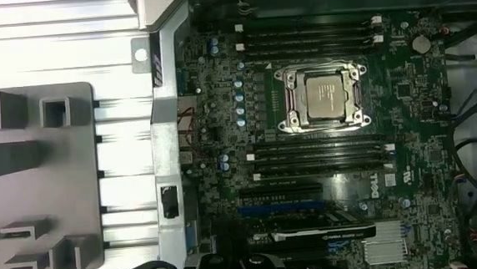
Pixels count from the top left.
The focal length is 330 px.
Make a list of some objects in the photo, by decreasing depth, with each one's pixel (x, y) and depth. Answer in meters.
1. black cable: [449, 57], 0.374 m
2. black cable: [460, 36], 0.372 m
3. black RAM slot: [297, 27], 0.361 m
4. black RAM slot: [323, 51], 0.361 m
5. black RAM slot: [249, 48], 0.359 m
6. black RAM slot: [364, 36], 0.358 m
7. black RAM slot: [373, 138], 0.357 m
8. black RAM slot: [337, 164], 0.357 m
9. black RAM slot: [288, 153], 0.356 m
10. black RAM slot: [374, 155], 0.355 m
11. blue PCIe slot: [309, 205], 0.349 m
12. silver heatsink: [389, 246], 0.347 m

